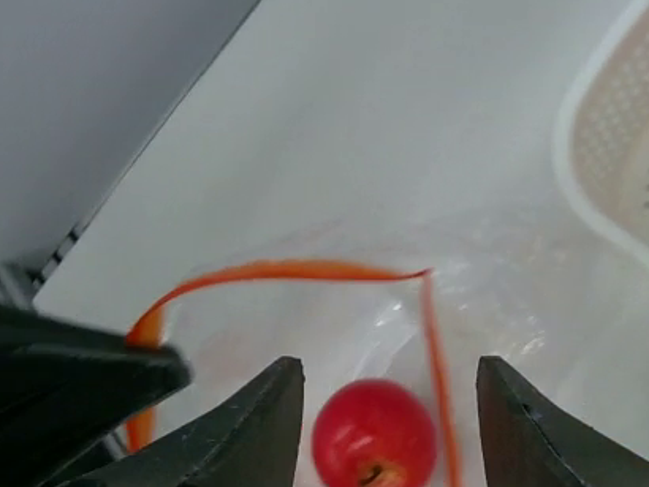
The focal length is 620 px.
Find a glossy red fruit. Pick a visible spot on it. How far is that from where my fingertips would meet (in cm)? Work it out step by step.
Where the fingertips would meet: pixel (389, 367), depth ≈ 14.9 cm
Glossy red fruit: pixel (375, 432), depth ≈ 36.8 cm
Ahead = object depth − fingertip depth = 36.8 − 14.9 = 21.9 cm
Right of the fingertips ≈ -1.4 cm
Down from the fingertips ≈ 6.8 cm
Straight-line distance = √(ahead² + right² + down²) = √(21.9² + (-1.4)² + 6.8²) = 23.0 cm
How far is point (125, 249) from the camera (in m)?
0.606
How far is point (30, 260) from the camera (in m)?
0.696
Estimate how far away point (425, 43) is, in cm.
52.2
